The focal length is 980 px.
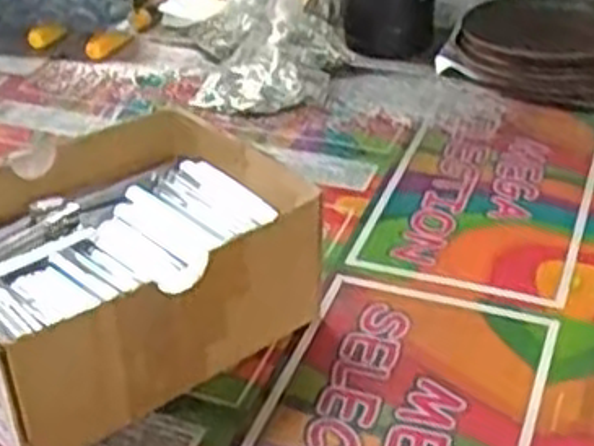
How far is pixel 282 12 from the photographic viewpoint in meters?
0.651

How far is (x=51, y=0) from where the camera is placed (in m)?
0.691

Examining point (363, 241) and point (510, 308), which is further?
point (363, 241)

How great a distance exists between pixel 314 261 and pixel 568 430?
129mm

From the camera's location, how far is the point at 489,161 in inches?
23.16

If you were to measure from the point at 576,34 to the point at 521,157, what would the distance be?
0.136 m

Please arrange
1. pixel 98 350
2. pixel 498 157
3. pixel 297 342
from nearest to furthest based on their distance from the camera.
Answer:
pixel 98 350 < pixel 297 342 < pixel 498 157

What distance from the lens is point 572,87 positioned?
0.647 metres

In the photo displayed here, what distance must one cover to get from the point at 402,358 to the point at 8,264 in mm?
184

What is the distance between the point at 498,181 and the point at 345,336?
162mm

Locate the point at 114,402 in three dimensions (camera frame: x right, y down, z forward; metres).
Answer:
(-0.074, 0.073, 0.398)

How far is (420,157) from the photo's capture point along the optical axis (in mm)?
593

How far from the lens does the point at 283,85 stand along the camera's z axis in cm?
64.3

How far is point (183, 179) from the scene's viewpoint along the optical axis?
48.0 cm

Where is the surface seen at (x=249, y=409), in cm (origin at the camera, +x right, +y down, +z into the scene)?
(-2.0, 8.0, 42.0)

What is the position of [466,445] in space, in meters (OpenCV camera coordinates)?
(0.069, 0.090, 0.404)

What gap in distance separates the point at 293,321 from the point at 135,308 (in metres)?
0.101

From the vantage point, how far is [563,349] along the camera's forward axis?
0.451 m

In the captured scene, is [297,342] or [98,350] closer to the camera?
[98,350]

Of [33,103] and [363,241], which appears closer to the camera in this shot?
[363,241]

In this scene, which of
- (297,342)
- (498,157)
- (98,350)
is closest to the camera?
(98,350)

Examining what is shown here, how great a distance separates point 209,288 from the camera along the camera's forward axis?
1.326 ft

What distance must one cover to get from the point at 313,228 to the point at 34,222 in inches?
5.27
